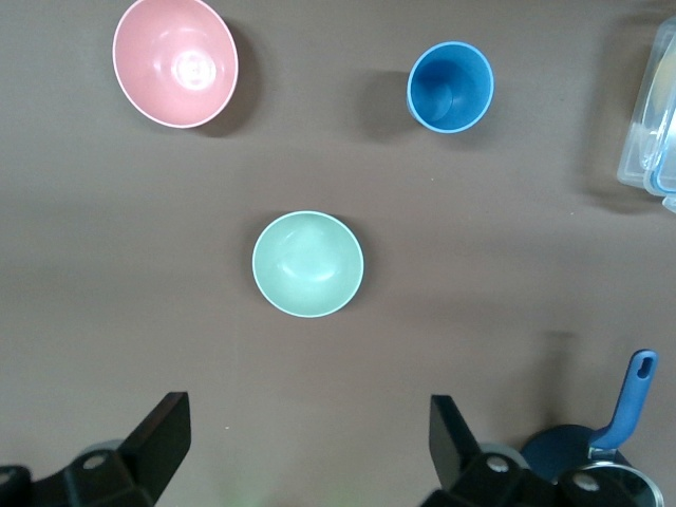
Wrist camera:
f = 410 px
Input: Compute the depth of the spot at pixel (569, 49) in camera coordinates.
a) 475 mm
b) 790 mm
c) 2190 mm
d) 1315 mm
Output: a
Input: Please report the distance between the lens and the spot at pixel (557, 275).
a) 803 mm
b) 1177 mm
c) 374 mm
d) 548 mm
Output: d
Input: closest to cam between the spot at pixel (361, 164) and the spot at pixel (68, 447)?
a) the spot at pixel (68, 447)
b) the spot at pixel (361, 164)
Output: b
